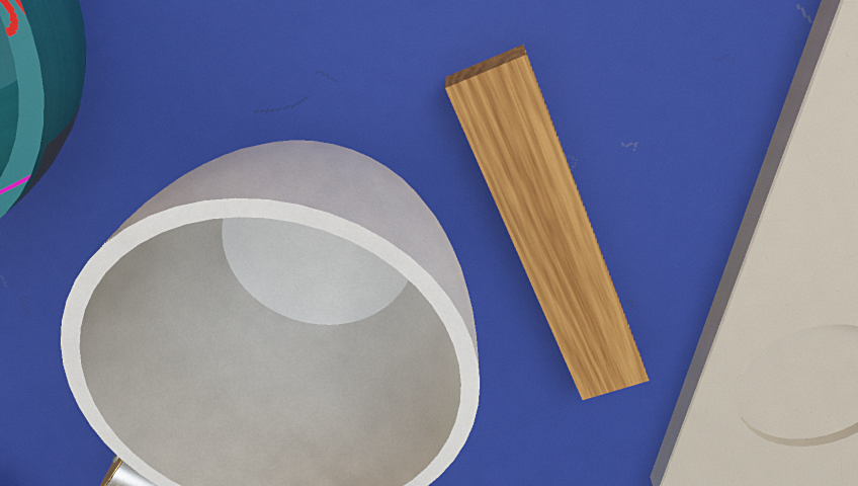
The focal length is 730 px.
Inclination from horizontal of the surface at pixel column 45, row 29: 89°
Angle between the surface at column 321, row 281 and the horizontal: 0°
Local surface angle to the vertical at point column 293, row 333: 25°
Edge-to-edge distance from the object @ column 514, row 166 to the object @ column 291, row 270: 1.7 cm
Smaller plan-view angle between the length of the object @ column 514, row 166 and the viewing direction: 28°
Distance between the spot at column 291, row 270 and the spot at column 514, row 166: 6.8 cm
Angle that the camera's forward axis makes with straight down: 30°
